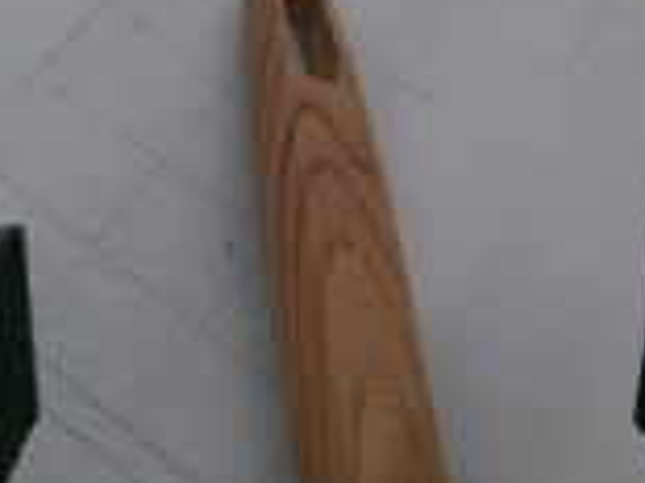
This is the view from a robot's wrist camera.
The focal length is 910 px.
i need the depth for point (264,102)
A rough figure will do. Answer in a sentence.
As far as I can tell, point (264,102) is 0.15 m from the camera.
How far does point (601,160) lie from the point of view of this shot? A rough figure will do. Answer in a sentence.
Point (601,160) appears at a camera distance of 0.17 m.
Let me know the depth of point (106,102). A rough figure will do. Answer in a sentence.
In this image, the depth of point (106,102) is roughly 0.16 m.
